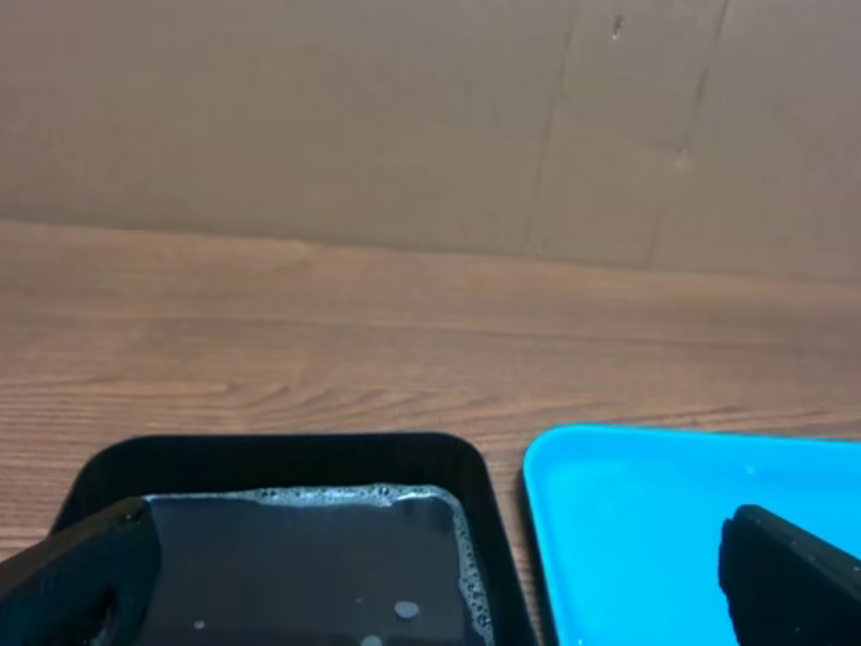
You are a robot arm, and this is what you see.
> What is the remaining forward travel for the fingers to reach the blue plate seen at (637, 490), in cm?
Roughly 19 centimetres
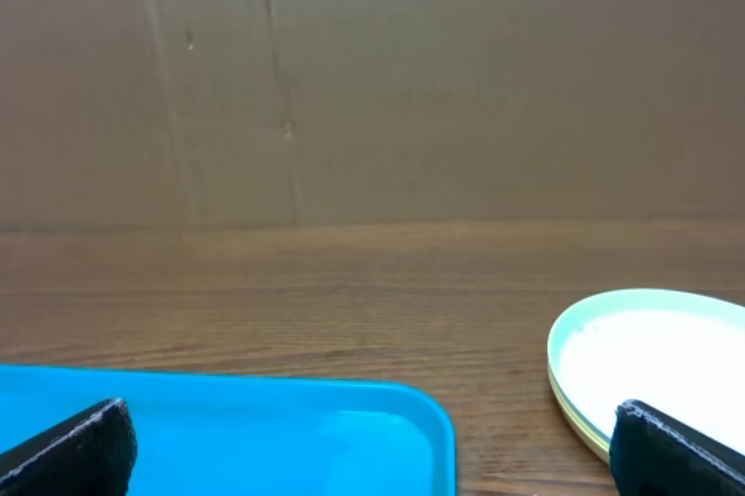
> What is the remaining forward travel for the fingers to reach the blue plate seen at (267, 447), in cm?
Roughly 16 centimetres
